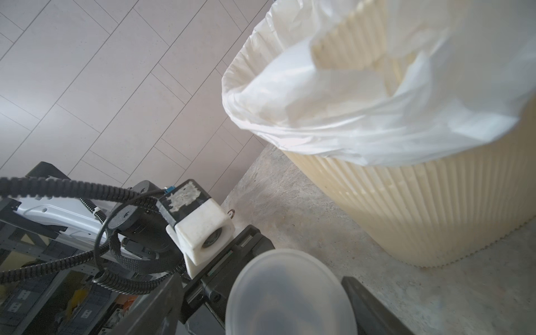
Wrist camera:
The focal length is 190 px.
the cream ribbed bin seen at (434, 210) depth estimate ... 14.3 centimeters.
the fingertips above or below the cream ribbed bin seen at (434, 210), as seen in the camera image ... Below.
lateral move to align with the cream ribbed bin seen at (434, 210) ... 13.3 centimeters right.
